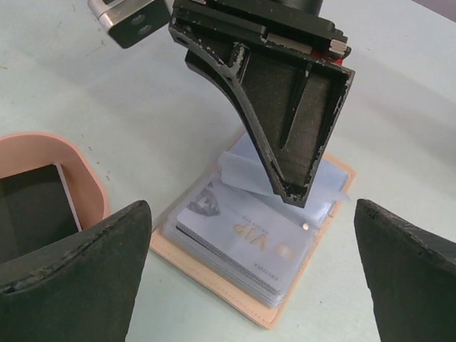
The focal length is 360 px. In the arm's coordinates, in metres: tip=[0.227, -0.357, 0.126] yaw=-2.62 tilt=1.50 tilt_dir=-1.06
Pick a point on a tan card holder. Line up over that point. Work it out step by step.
Tan card holder: at (265, 316)
Going straight down, the gripper lands at: (222, 286)
Gap right in the image ≈ 0.029 m
Gap up in the image ≈ -0.018 m
Image right, in the arm's axes = (cos(yaw), sin(yaw)) = (cos(-2.62), sin(-2.62)) = (-0.867, -0.498)
Image up, in the arm's axes = (-sin(yaw), cos(yaw)) = (0.498, -0.867)
Move = gap right × image right + gap up × image up = 0.029 × (-0.867, -0.498) + (-0.018) × (0.498, -0.867) = (-0.034, 0.001) m
Target = tip + move = (0.227, -0.357) + (-0.034, 0.001) = (0.193, -0.356) m
Distance to move = √((-0.034)² + 0.001²) = 0.034 m
Already lined up (within 0.02 m)? 0.034 ≥ 0.02, so no
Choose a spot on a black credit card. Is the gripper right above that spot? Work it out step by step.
Black credit card: at (23, 214)
Going straight down, the gripper lands at: (222, 286)
Gap right in the image ≈ -0.134 m
Gap up in the image ≈ 0.036 m
Image right, in the arm's axes = (cos(yaw), sin(yaw)) = (cos(-2.62), sin(-2.62)) = (-0.867, -0.498)
Image up, in the arm's axes = (-sin(yaw), cos(yaw)) = (0.498, -0.867)
Move = gap right × image right + gap up × image up = -0.134 × (-0.867, -0.498) + 0.036 × (0.498, -0.867) = (0.134, 0.036) m
Target = tip + move = (0.227, -0.357) + (0.134, 0.036) = (0.361, -0.321) m
Distance to move = √(0.134² + 0.036²) = 0.139 m
Lined up (within 0.02 m)? 0.139 ≥ 0.02, so no
